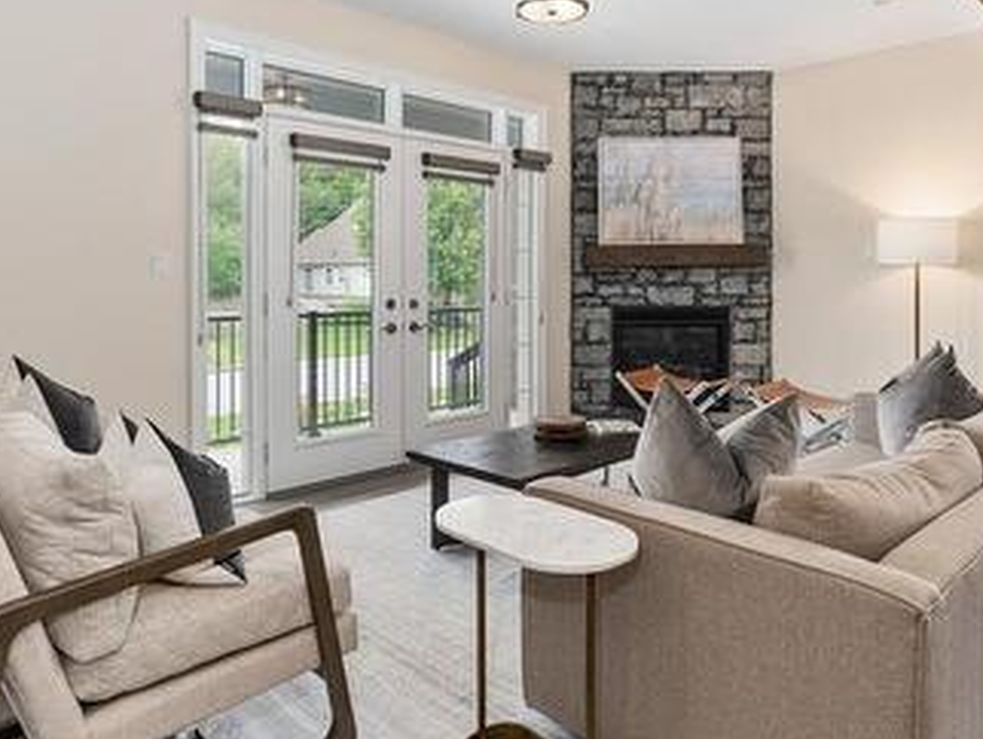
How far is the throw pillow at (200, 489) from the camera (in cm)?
186.3
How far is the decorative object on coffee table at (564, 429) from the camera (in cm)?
341.2
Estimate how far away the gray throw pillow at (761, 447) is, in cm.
190.6
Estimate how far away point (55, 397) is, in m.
2.369
